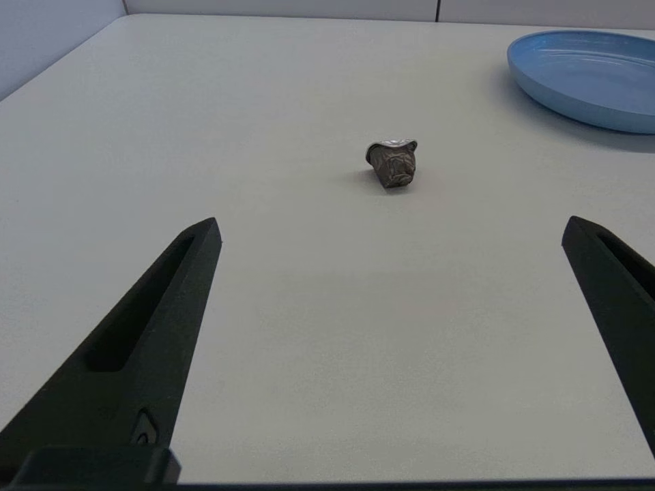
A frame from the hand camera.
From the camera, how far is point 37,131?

35.5 cm

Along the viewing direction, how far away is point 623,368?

8.8 cm

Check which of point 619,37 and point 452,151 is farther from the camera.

Point 619,37

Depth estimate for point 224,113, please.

37.1 cm

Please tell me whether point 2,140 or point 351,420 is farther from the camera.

Point 2,140

